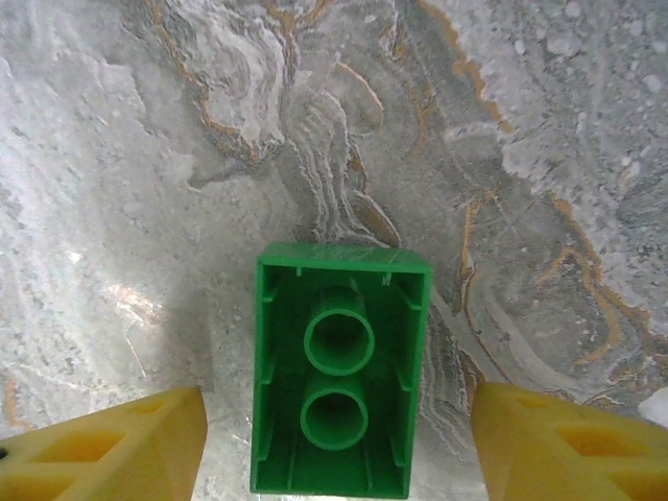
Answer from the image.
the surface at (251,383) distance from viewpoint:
4.0 inches
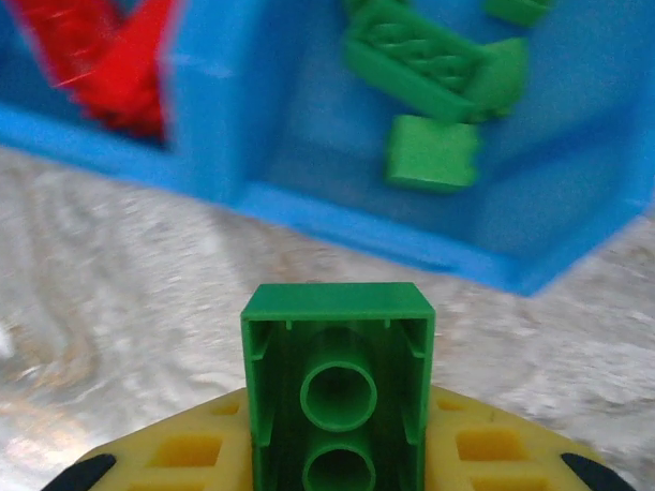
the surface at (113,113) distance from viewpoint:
7.9 inches
